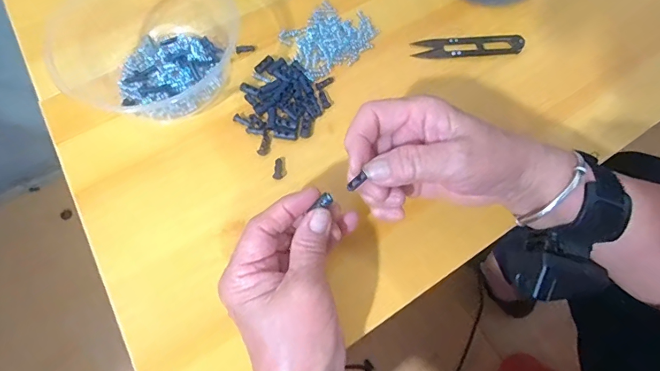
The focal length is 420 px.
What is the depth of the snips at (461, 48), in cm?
37.8
